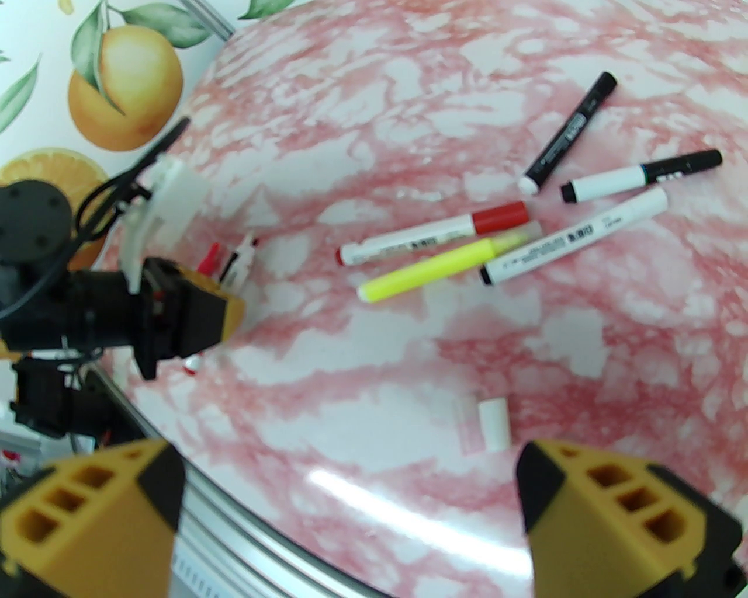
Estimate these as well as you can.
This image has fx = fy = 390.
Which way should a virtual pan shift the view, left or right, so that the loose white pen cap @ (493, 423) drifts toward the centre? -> Right
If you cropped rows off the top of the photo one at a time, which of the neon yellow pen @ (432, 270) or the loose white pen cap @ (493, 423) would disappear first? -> The neon yellow pen
